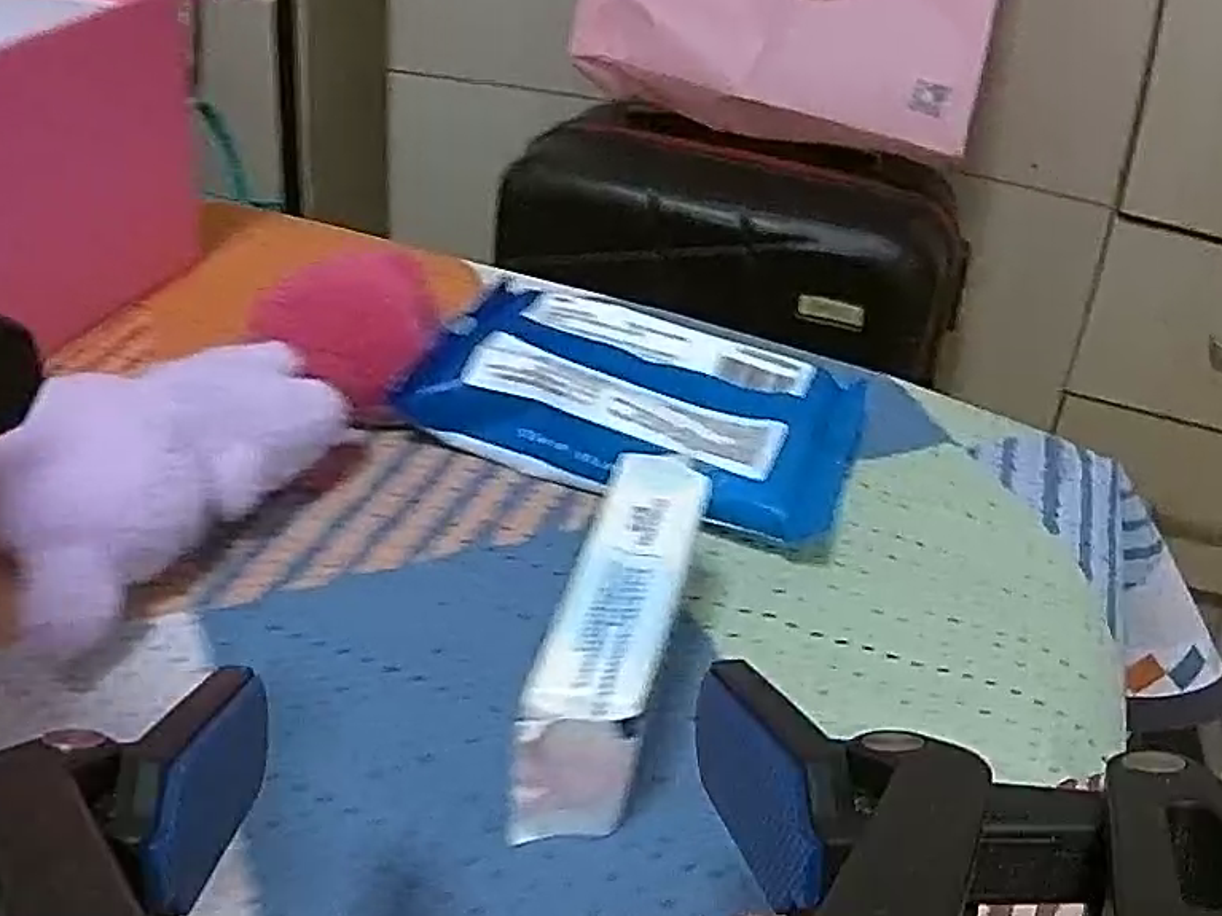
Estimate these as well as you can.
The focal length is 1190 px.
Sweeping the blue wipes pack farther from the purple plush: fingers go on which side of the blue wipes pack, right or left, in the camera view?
Left
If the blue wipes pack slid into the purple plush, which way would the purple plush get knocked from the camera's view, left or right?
Left
